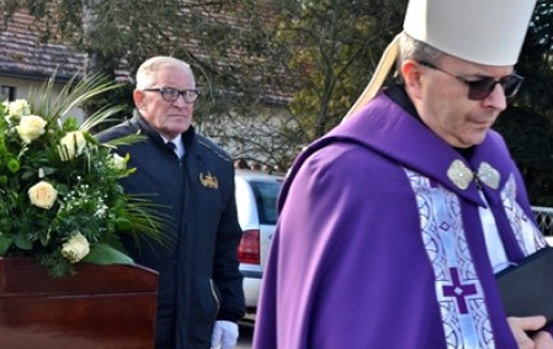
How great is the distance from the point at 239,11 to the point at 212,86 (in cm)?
143

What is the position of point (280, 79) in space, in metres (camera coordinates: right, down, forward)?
(0.07, -1.70, 22.24)

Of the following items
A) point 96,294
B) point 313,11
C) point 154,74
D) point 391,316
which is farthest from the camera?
point 313,11

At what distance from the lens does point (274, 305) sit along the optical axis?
2.68 metres

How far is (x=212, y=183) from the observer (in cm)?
510

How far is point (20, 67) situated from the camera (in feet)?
83.5

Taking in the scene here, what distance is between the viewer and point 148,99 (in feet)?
16.5

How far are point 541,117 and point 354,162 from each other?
19062mm

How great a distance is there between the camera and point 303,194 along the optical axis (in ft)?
8.42

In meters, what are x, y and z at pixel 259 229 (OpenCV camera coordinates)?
(-0.16, 0.52, 11.66)

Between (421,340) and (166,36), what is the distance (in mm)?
18062

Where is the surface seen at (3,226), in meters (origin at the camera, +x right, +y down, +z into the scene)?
(-0.88, 0.17, 4.04)

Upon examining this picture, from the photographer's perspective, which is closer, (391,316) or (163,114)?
(391,316)

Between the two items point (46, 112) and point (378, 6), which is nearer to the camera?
point (46, 112)

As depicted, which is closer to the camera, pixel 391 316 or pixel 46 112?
pixel 391 316

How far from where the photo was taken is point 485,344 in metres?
2.52

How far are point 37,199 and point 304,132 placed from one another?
18.5m

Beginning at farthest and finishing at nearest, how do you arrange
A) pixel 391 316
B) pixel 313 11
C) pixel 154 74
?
pixel 313 11
pixel 154 74
pixel 391 316

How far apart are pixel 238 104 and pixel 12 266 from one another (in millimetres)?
17569

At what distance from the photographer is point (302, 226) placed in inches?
101

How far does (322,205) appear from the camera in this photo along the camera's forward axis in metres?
2.52

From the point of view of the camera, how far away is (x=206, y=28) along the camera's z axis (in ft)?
67.9

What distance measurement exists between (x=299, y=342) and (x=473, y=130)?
59 centimetres
